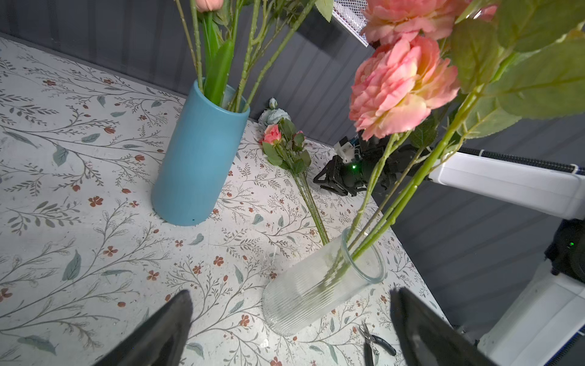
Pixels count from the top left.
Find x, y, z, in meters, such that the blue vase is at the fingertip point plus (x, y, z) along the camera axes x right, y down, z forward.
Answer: (-0.109, -0.096, 0.159)
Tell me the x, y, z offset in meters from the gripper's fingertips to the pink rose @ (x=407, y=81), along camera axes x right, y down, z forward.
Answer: (0.077, -0.114, 0.042)
